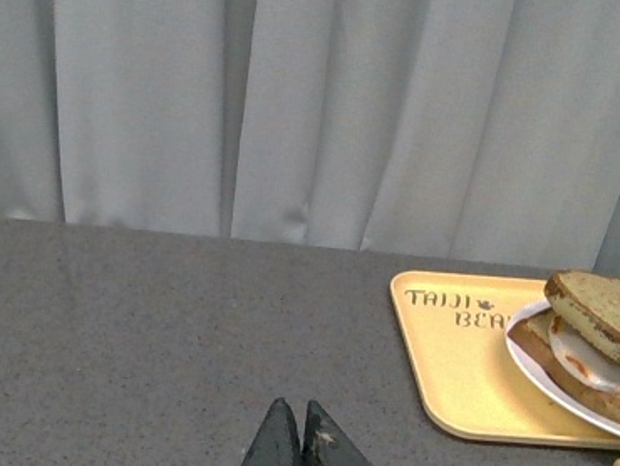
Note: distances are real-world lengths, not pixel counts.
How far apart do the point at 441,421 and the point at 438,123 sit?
0.982 feet

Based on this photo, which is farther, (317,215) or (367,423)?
(317,215)

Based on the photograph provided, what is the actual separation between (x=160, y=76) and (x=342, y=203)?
0.23 metres

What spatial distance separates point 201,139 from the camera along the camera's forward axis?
2.237 feet

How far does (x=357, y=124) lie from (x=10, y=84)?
349 mm

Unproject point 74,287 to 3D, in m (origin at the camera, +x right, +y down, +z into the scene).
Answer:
(-0.223, 0.051, 0.612)

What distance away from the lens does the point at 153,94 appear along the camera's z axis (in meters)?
0.66

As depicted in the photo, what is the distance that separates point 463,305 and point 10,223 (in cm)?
48.5

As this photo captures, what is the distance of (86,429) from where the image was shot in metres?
0.45

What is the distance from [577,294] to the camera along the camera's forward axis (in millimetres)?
543

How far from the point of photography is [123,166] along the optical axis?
694 millimetres

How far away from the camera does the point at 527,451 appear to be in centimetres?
50.4

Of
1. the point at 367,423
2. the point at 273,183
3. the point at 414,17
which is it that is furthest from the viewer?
the point at 273,183

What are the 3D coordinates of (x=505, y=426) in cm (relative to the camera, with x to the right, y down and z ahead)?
(14.8, 14.8, 52.0)

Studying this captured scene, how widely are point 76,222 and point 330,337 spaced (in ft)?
1.06

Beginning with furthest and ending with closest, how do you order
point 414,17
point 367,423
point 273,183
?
point 273,183
point 414,17
point 367,423

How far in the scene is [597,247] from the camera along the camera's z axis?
0.75 meters

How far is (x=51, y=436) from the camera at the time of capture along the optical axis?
442mm

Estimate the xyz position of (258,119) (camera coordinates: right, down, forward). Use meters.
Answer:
(-0.051, -0.110, 0.669)

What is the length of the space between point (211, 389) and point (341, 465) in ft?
1.47

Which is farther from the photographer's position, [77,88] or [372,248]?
[372,248]

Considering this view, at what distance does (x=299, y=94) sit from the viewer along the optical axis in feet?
2.16
